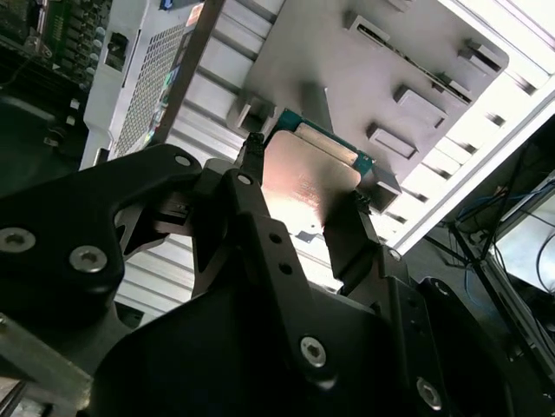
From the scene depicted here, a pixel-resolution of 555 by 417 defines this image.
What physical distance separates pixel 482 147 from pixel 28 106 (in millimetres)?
504

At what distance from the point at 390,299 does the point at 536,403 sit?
1.56 inches

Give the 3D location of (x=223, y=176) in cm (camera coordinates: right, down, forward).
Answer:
(-1.7, -1.0, 11.2)

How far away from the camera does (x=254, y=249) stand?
0.266ft

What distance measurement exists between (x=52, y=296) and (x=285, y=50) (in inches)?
13.04

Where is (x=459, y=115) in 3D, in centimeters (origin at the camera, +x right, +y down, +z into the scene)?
(19.6, -9.8, 36.5)

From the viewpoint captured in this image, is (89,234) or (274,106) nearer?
(89,234)

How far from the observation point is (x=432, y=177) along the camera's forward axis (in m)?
0.417

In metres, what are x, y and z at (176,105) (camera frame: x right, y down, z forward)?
(-0.104, -0.106, 0.360)

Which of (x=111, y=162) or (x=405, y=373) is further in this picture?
(x=111, y=162)

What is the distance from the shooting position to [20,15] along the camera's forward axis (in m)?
0.315

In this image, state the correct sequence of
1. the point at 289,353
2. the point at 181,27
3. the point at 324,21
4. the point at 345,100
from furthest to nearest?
the point at 345,100, the point at 324,21, the point at 181,27, the point at 289,353

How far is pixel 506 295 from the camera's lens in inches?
47.21

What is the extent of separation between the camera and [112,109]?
0.684ft

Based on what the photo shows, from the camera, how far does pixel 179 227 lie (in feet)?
0.348

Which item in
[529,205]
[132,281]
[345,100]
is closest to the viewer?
[345,100]

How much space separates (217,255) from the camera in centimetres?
9.7

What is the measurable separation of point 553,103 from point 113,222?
0.449m

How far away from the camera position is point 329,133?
139 mm

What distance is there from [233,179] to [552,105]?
1.345 feet

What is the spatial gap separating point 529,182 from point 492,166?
1130 mm

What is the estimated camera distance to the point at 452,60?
33.5 centimetres

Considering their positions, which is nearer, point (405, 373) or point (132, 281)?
point (405, 373)
